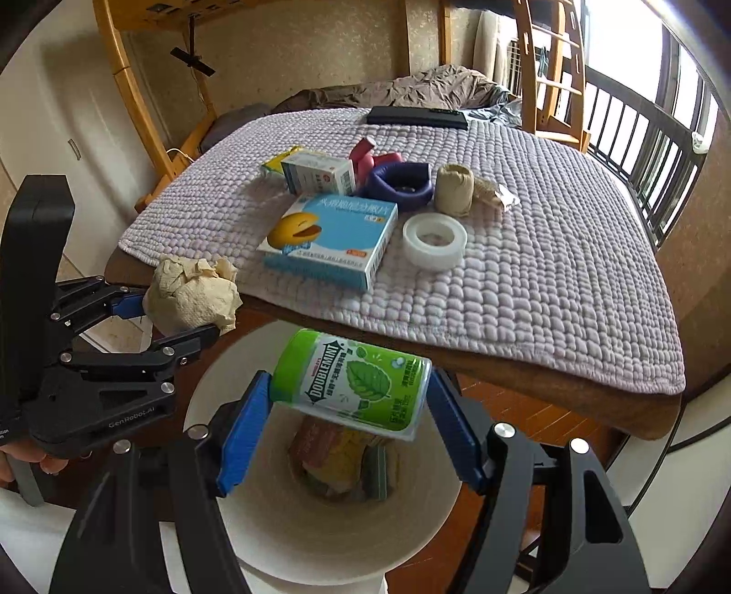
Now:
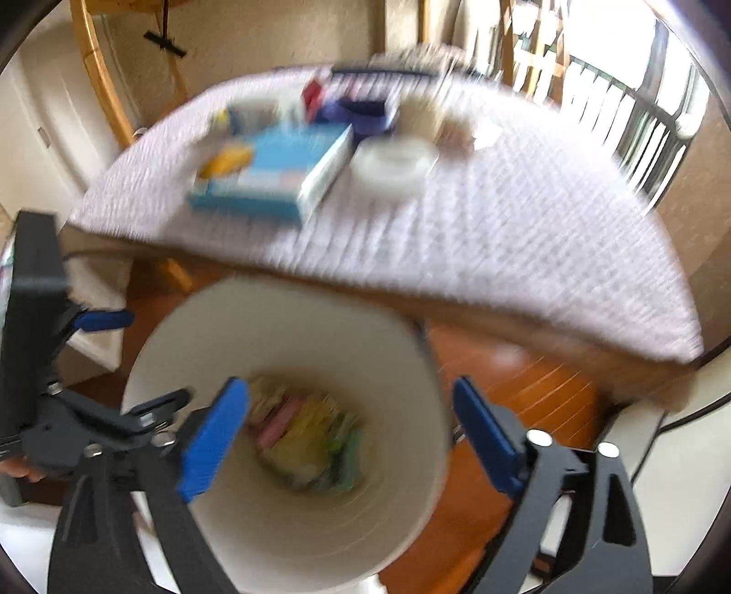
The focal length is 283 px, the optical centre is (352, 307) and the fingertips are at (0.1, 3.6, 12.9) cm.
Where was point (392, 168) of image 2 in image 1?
[434, 242]
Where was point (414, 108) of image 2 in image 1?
[449, 184]
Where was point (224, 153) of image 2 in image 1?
[290, 219]
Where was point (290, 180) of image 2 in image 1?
[356, 256]
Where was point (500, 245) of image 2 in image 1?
[518, 305]
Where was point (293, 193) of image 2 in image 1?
[359, 269]
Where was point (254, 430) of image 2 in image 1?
[294, 444]
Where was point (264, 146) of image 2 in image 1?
[326, 217]
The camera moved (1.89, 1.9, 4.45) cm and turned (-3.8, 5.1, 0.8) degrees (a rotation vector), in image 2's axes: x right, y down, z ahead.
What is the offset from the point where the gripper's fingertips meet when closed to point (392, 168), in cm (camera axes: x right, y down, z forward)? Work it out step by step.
Match in image 1: (434, 242)
Lens distortion: too large to triangulate
Depth by eye ≈ 17.2 cm
Right of the camera ≈ 2.6 cm
Down from the camera ≈ -9.3 cm
From the fingertips = (right, down, depth) - fingertips = (2.6, -9.3, 17.2) - (0.1, 3.6, 12.9) = (2.5, -12.9, 4.3) cm
Between the fingers? no
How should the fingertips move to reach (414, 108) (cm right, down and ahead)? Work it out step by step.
Match in image 1: (449, 184)
Lens distortion: too large to triangulate
Depth by eye ≈ 16.0 cm
Right of the camera ≈ 4.4 cm
Down from the camera ≈ -14.1 cm
From the fingertips = (right, down, depth) - fingertips = (4.4, -14.1, 16.0) - (0.1, 3.6, 12.9) = (4.3, -17.7, 3.1) cm
Between the fingers? no
